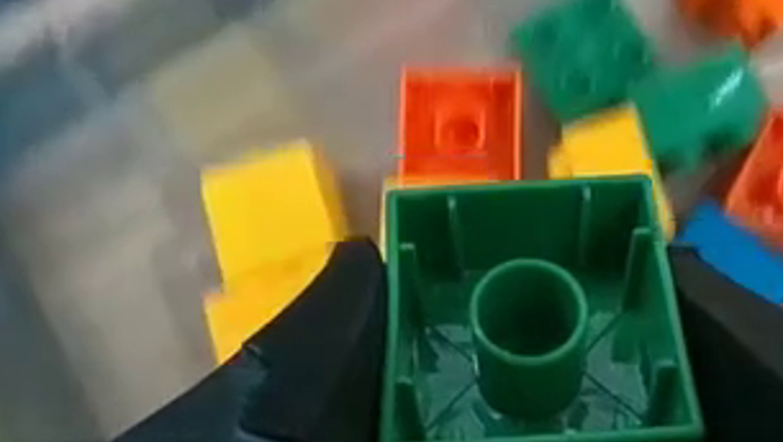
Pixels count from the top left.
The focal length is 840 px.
[request] will need to grip the small green block located at <699, 101>, how wide is it
Answer in centimeters. Tell me briefly.
[reply] 3.2 centimetres, roughly.
